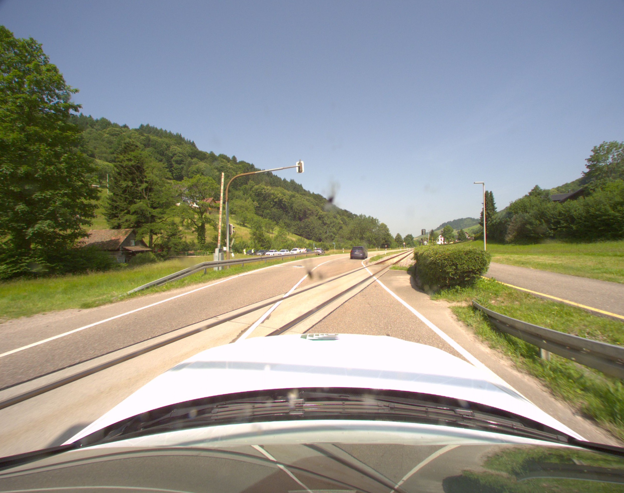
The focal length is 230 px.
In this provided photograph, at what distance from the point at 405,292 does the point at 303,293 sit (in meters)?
3.12

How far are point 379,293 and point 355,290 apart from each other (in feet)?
2.67

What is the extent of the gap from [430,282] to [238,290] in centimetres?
686

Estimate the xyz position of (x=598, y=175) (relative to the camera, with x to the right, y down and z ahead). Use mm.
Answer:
(65915, -15990, 54465)

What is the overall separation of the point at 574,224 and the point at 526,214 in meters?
12.3

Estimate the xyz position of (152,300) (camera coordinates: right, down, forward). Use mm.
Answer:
(-4564, 1535, 6522)

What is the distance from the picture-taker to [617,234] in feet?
136

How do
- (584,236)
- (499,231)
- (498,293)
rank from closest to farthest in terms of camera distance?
(498,293)
(584,236)
(499,231)

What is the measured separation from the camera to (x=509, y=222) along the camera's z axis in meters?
63.5

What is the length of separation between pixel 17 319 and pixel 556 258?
65.5 ft

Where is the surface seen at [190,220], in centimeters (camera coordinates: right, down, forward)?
(-3119, -607, 5781)

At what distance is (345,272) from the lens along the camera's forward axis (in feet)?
43.0

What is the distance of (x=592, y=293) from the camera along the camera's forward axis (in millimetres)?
5289

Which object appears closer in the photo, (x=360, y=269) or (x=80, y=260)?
(x=360, y=269)

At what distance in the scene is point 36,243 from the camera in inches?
835

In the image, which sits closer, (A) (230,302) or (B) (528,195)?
(A) (230,302)

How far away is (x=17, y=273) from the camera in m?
17.8

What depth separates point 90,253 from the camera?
23.0m

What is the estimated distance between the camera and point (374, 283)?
30.1ft

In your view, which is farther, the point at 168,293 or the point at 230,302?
the point at 168,293

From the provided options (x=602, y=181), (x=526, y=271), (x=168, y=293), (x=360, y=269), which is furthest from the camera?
(x=602, y=181)

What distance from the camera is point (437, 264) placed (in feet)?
22.2

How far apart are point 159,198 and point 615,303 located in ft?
190
